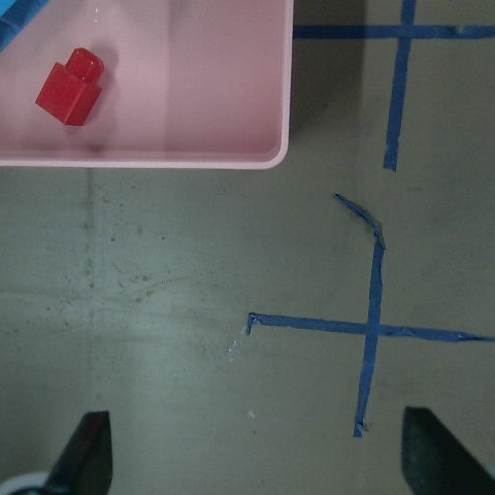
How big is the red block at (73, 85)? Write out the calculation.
Actual size ~ 5.8 cm
Edges: (57, 117), (91, 52)
Apparent size = sqrt((91 - 57)**2 + (117 - 52)**2) = 73 px
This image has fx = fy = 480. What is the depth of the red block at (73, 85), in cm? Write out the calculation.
Depth = focal length * actual size / apparent size = 480 * 5.8 / 73 = 38.1 cm
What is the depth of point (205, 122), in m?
0.396
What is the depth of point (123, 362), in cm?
44.9
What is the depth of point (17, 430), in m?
0.482
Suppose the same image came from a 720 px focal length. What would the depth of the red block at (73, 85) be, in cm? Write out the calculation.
Depth = focal length * actual size / apparent size = 720 * 5.8 / 73 = 57.2 cm
